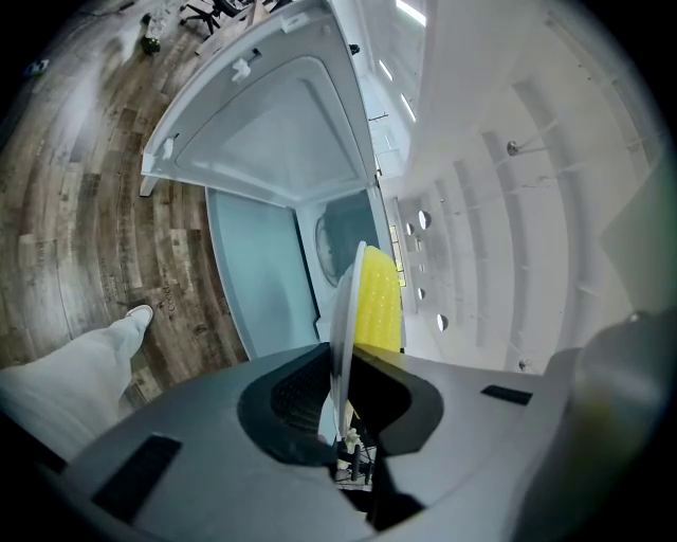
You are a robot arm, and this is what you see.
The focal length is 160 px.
| the door at (280,128) depth value | 143 mm |
| far object pixel (327,271) vs pixel (284,190) | pixel (327,271) |
| point-to-point distance pixel (290,156)–the door at (280,128) | 65 mm |
